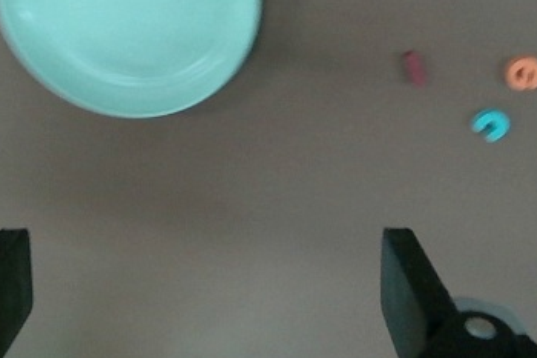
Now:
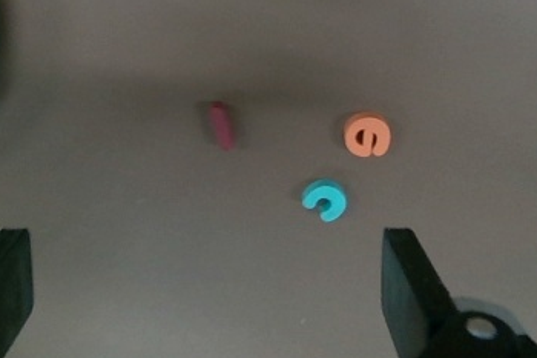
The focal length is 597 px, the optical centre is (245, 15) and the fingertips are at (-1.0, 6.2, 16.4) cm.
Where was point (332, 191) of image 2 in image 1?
[496, 117]
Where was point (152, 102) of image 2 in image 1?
[362, 53]
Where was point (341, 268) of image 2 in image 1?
[501, 179]
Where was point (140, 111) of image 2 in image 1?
[353, 60]
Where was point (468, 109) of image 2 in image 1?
out of view
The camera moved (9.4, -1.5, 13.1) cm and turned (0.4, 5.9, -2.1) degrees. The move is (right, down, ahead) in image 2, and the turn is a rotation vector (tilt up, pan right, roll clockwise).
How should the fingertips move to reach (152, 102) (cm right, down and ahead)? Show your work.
In image 1: (362, 53)
Lens distortion: small
Without the rotation = (362, 53) rotated by (-0.4, -5.9, 2.1) degrees = (298, 60)
Shift in x = 298 − 152 = 146 px
Pixels from centre = 298 − 245 = 53 px
Depth = (focal length × move right − pixels from centre × move ahead) ÷ shift = (597 × 9.4 − 53 × 13.1) ÷ 146 = (5611.8 − 694.3) ÷ 146 = 4917.5 ÷ 146 = 33.7 cm
Right of the camera = (x − centre x) × depth ÷ focal length = (152 − 245) × 33.7 ÷ 597 = -5.2 cm
Down from the camera = (y − centre y) × depth ÷ focal length = (102 − 15) × 33.7 ÷ 597 = 4.9 cm
Offset = (right, down, depth) − fingertips = (-5.2, 4.9, 33.7) − (-1.0, 6.2, 16.4) = (-4.2, -1.3, 17.3) cm
Would the fingertips close on that exact spot? no
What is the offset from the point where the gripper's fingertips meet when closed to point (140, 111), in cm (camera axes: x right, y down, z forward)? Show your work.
In image 1: (353, 60)
Lens distortion: small
Without the rotation = (353, 60) rotated by (-0.4, -5.9, 2.1) degrees = (289, 66)
Shift in x = 289 − 140 = 149 px
Pixels from centre = 289 − 245 = 44 px
Depth = (focal length × move right − pixels from centre × move ahead) ÷ shift = (597 × 9.4 − 44 × 13.1) ÷ 149 = (5611.8 − 576.4) ÷ 149 = 5035.4 ÷ 149 = 33.8 cm
Right of the camera = (x − centre x) × depth ÷ focal length = (140 − 245) × 33.8 ÷ 597 = -5.9 cm
Down from the camera = (y − centre y) × depth ÷ focal length = (111 − 15) × 33.8 ÷ 597 = 5.4 cm
Offset = (right, down, depth) − fingertips = (-5.9, 5.4, 33.8) − (-1.0, 6.2, 16.4) = (-4.9, -0.8, 17.4) cm
Would the fingertips close on that exact spot? no
